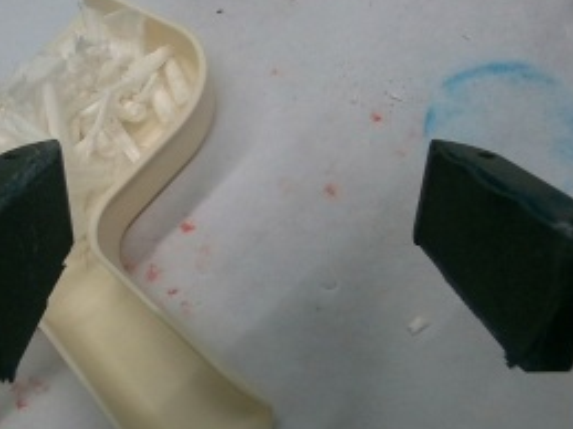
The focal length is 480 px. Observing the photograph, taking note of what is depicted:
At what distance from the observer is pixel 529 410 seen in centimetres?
11.5

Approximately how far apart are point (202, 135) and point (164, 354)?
0.071m

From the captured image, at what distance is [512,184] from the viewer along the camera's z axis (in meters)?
0.085

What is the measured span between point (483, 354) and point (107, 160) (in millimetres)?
120

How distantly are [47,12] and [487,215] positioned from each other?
0.221 m

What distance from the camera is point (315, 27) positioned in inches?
7.04

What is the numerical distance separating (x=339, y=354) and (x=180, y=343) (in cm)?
4.4

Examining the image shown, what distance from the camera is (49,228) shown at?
0.088 metres

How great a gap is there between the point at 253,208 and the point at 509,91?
0.277ft

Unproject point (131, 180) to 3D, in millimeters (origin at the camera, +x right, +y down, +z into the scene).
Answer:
(-46, -10, 139)

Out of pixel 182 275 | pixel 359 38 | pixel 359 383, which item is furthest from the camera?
pixel 359 38

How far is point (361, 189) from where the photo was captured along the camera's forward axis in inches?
5.76

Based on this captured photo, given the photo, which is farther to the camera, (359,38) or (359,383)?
(359,38)

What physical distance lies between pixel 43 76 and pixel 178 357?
10.0 centimetres

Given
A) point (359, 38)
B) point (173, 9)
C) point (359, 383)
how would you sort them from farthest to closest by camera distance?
point (173, 9), point (359, 38), point (359, 383)

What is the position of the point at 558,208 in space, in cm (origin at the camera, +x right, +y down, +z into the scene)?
(4.0, -0.1, 7.8)

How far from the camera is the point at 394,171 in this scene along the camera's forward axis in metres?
0.147

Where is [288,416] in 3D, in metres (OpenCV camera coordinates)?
(0.000, 0.050, 0.121)

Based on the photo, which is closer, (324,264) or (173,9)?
(324,264)

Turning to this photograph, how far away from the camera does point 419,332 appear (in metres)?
0.126

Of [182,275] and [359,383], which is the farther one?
[182,275]

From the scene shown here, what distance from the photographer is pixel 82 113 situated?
0.497ft

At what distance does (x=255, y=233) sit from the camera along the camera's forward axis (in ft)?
0.477
